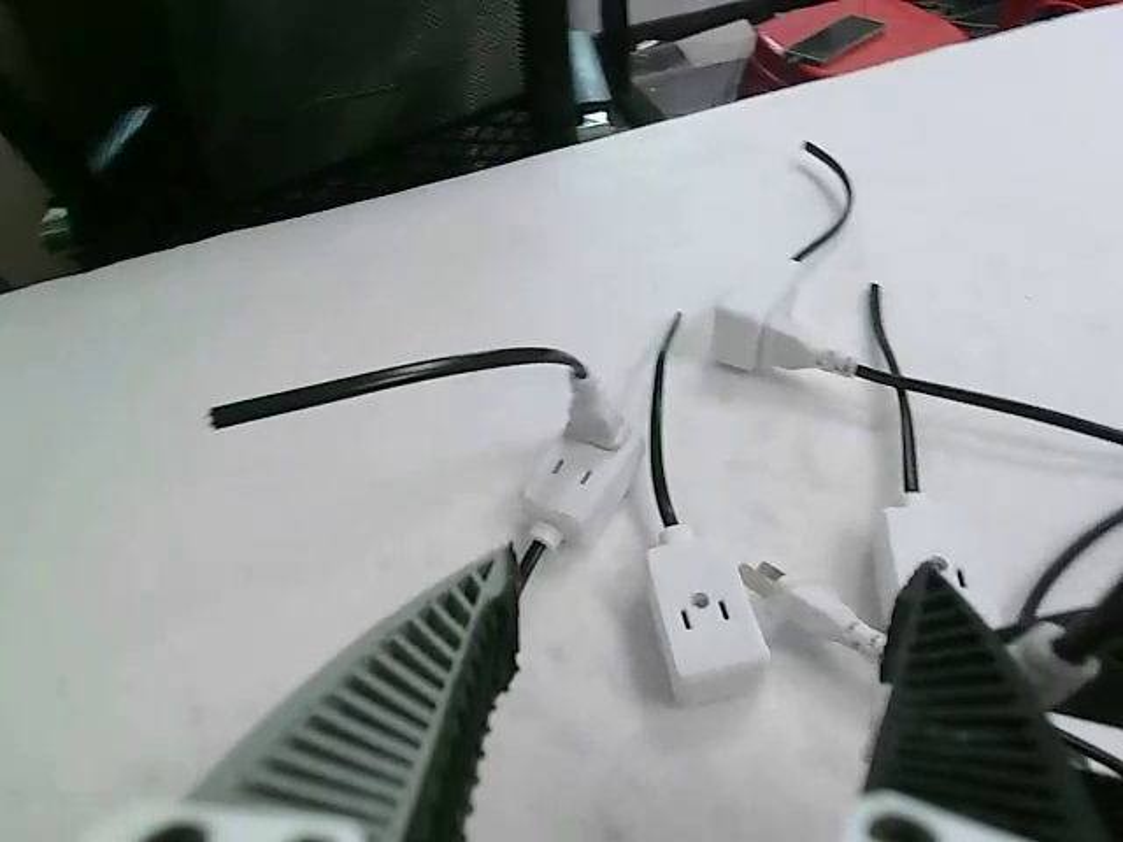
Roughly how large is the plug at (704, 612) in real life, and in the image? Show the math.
True span ≈ 6.1 cm
Opposite edges: (681, 525), (727, 696)
Span in pixels = sqrt((727 - 681)^2 + (696 - 525)^2) = 177 px
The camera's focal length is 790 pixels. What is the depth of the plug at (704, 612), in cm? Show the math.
Distance from the camera = focal length * true span / span in pixels = 790 * 6.1 / 177 = 27.2 cm
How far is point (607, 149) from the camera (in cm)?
50.2
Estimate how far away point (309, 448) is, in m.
0.35
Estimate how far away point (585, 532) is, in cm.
29.6
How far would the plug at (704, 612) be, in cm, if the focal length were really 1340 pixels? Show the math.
Distance from the camera = focal length * true span / span in pixels = 1340 * 6.1 / 177 = 46.2 cm
